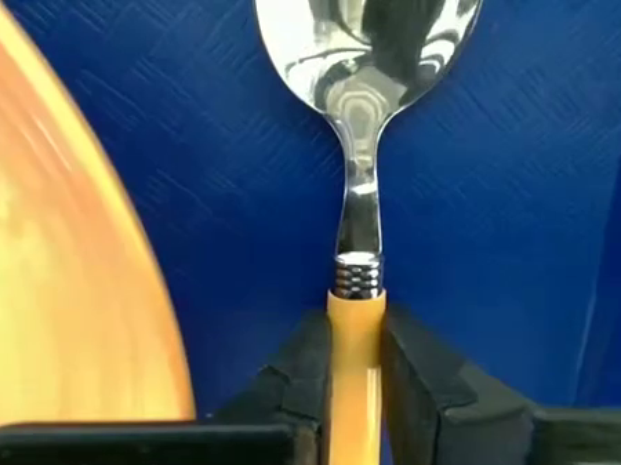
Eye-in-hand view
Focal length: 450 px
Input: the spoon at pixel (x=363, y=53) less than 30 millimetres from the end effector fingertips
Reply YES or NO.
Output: NO
